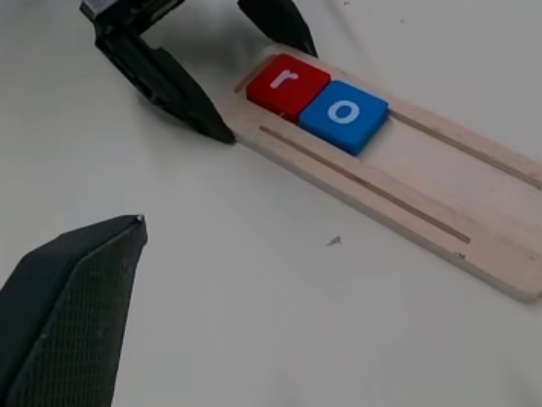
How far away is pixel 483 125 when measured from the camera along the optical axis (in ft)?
0.867

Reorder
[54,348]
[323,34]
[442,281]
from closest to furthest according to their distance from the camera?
[54,348] < [442,281] < [323,34]

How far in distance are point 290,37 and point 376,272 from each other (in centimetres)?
12.9

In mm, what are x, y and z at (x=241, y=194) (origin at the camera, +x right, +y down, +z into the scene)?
(-13, -4, 256)

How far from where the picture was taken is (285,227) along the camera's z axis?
0.802 ft

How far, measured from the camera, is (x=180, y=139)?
27.6cm

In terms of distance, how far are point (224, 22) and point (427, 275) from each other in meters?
0.173

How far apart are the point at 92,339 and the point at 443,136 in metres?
0.211

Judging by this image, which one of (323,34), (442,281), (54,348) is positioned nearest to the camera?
(54,348)

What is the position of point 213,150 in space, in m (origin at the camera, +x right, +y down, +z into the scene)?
(-0.026, -0.024, 0.271)

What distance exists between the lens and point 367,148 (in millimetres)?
262

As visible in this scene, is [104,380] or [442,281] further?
[442,281]

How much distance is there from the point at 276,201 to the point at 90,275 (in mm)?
175

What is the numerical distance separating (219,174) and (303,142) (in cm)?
3.9

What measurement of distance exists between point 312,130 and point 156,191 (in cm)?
7.3

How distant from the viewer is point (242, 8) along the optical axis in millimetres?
298

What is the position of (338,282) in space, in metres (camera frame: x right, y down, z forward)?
(0.026, 0.030, 0.229)

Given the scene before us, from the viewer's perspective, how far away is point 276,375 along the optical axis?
0.680 ft

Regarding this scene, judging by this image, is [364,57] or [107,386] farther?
[364,57]

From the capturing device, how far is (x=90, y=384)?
7.8 centimetres

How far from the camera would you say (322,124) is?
260mm

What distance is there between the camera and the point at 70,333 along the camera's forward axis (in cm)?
7.2
